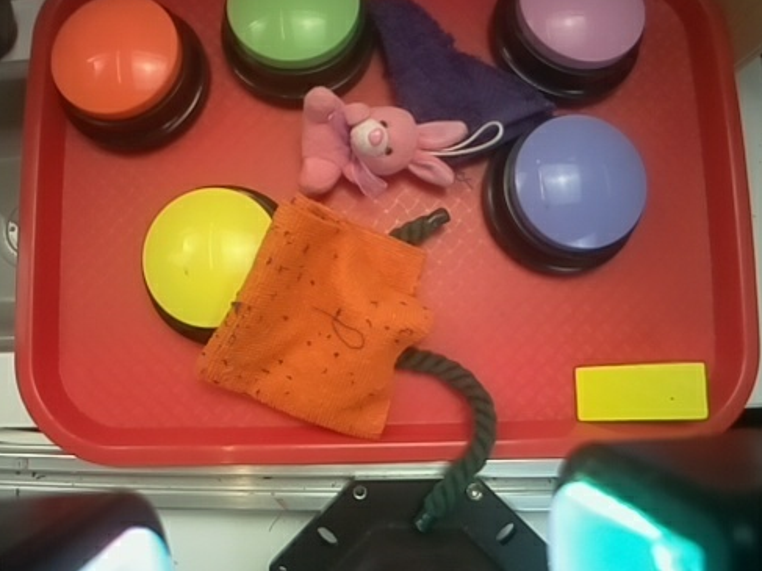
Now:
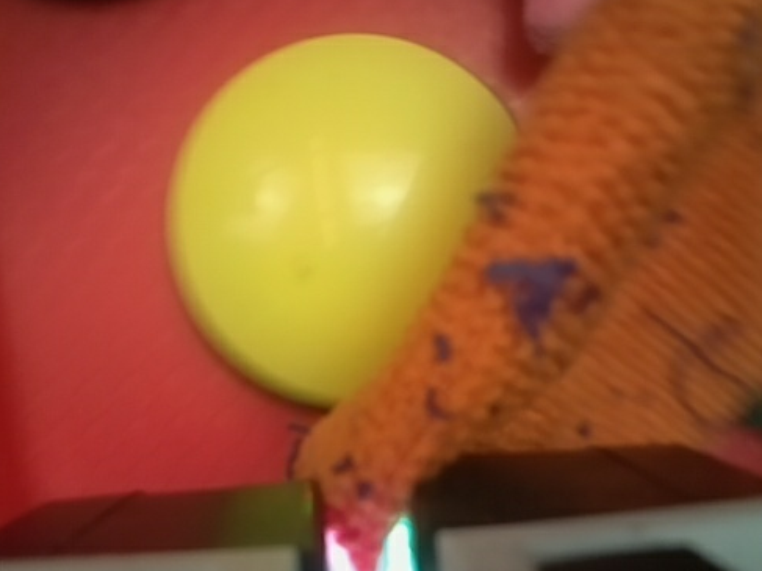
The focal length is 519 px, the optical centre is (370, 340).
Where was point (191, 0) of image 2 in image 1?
[171, 160]
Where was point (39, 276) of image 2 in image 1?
[82, 278]
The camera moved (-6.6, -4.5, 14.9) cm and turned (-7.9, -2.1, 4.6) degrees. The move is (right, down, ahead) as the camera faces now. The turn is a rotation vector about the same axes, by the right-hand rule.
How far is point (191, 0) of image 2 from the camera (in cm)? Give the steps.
Same point in image 1: (171, 160)
Lens distortion: too large to triangulate
Estimated depth ≈ 13.0 cm
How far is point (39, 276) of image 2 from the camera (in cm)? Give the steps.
Same point in image 1: (82, 278)
Lens distortion: too large to triangulate
Estimated depth ≈ 13.7 cm
